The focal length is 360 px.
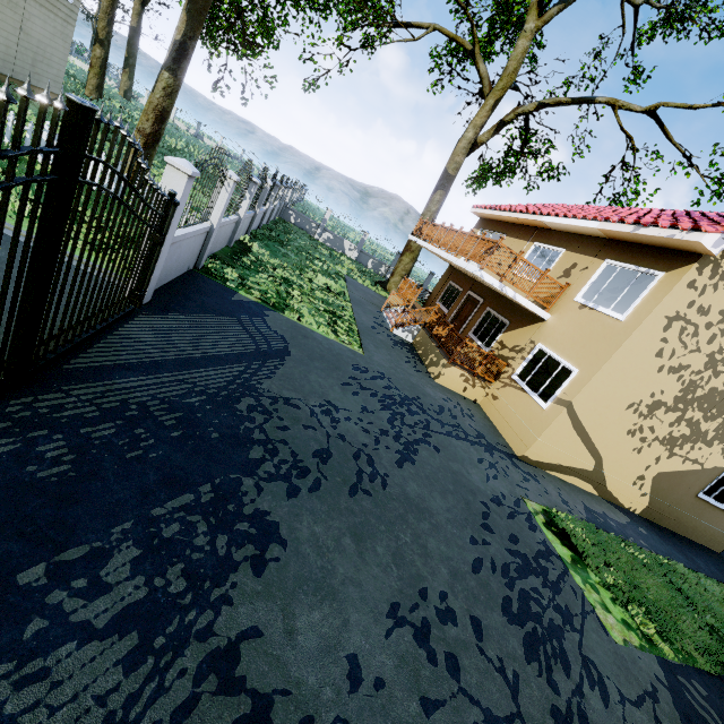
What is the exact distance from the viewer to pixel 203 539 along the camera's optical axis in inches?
139

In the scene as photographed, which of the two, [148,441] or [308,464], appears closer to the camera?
[148,441]

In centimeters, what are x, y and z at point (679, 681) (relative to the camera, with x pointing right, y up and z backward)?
(490, -493, -559)

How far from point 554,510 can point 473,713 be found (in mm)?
6121

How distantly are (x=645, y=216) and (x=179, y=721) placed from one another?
1393 cm

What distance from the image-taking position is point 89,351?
487 centimetres

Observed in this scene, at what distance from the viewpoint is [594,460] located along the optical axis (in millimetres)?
10648

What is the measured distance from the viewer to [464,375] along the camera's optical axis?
1246cm

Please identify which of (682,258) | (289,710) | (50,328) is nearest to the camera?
(289,710)

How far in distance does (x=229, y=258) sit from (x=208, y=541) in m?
9.86

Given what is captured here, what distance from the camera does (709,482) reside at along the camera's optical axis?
1154 cm

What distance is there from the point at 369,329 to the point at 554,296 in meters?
6.32

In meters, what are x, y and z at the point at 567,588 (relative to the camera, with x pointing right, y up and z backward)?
(3.46, -3.82, -6.10)

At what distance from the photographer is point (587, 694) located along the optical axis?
4422mm

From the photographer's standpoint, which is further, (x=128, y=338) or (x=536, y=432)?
(x=536, y=432)

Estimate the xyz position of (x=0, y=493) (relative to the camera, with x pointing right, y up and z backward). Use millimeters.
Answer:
(-2945, -1074, -2949)

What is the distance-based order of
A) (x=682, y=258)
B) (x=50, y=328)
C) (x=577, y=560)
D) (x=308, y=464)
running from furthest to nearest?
(x=682, y=258) → (x=577, y=560) → (x=308, y=464) → (x=50, y=328)

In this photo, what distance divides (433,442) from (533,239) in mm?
10613

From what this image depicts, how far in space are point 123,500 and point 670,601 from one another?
10.3 meters

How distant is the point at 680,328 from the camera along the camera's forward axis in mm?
9008

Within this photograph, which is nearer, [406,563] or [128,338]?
[406,563]

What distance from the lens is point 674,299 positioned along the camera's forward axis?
865 centimetres

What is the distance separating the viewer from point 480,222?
774 inches
